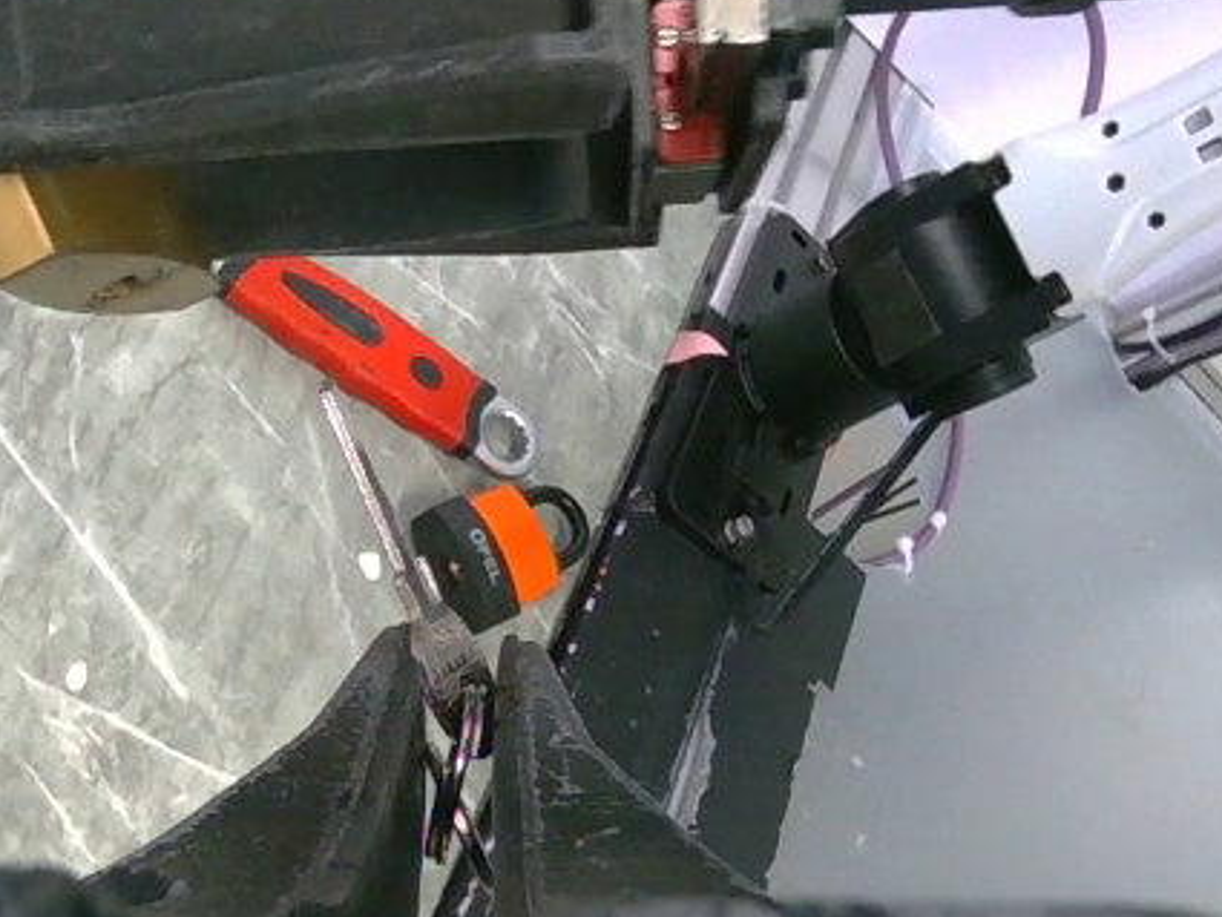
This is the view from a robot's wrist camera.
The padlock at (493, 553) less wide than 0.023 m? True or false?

false

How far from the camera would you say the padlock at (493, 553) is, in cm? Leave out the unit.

42.3

